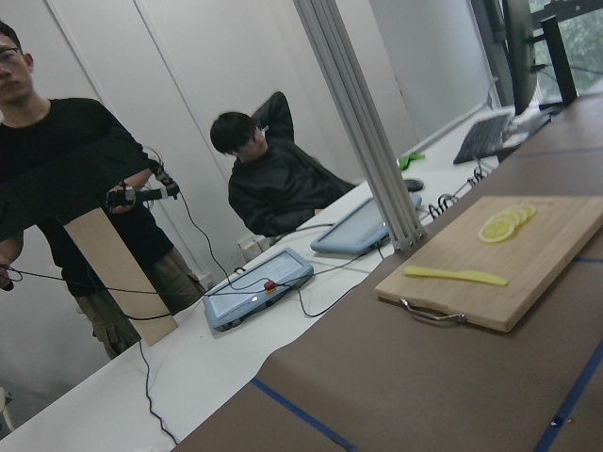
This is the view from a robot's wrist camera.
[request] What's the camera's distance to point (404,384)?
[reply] 0.539 metres.
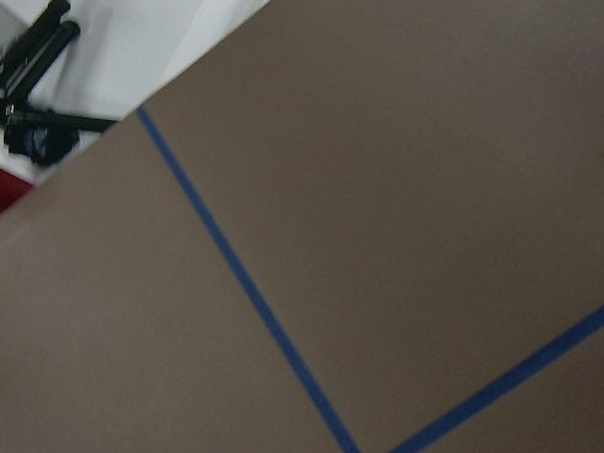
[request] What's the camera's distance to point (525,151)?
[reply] 0.381 metres.
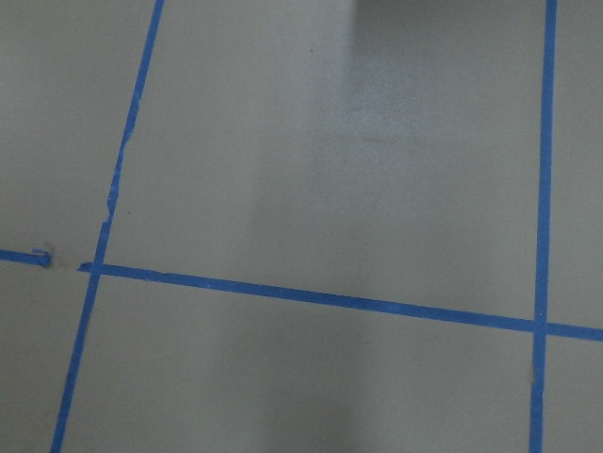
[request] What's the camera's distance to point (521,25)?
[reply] 0.422 metres.
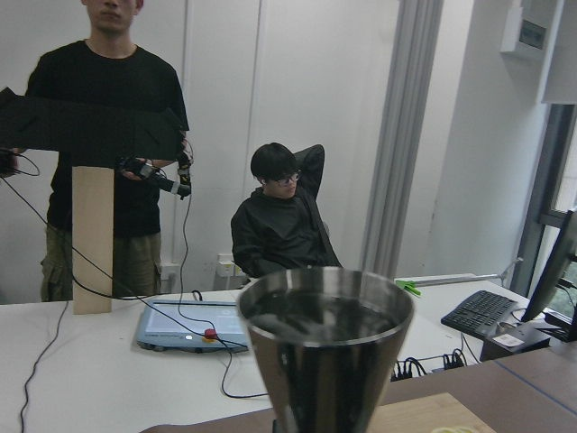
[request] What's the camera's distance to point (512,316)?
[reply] 1.509 metres.
